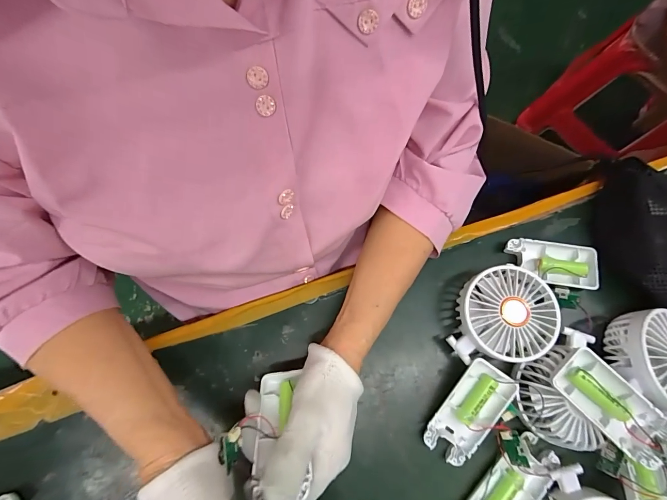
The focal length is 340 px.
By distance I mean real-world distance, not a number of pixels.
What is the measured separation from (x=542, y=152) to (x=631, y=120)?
0.379 meters

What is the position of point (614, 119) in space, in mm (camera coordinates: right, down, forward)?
(977, -455, 1182)

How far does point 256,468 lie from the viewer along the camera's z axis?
25.4cm

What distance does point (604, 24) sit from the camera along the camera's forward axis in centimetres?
155.0

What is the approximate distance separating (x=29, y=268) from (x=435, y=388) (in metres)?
0.366

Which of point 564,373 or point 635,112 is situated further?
point 635,112

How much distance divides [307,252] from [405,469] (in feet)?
0.733

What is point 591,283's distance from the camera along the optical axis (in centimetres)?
35.6

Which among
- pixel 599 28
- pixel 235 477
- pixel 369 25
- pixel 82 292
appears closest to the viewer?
pixel 369 25

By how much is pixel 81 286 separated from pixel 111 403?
0.109 metres

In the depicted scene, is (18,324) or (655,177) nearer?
(18,324)

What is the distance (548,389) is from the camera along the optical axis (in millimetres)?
304

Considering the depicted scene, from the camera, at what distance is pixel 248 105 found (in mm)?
214

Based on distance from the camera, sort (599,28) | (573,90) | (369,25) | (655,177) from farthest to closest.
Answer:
(599,28), (573,90), (655,177), (369,25)

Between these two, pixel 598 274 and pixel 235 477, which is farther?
pixel 598 274

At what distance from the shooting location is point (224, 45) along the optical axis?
195 mm

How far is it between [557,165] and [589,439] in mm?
974

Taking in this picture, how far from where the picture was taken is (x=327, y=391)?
0.832 feet

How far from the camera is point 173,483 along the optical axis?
212 mm

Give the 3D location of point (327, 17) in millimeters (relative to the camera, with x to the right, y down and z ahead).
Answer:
(-4, -140, 205)

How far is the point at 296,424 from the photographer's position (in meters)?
0.240

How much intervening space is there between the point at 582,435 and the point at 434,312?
0.516 feet

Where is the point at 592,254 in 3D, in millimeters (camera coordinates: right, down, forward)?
(273, 5, 359)
